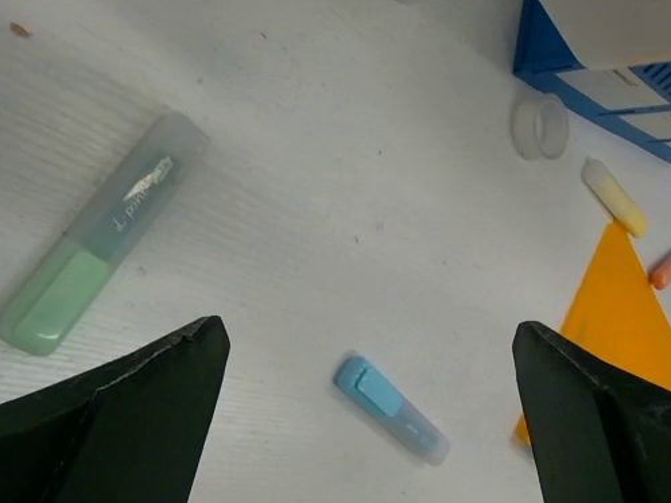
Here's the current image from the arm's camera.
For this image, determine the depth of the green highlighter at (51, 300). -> Approximately 20.9 cm.
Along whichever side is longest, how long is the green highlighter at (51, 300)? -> Approximately 11.8 cm.
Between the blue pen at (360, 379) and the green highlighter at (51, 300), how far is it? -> Approximately 16.9 cm.
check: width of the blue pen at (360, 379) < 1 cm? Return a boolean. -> False
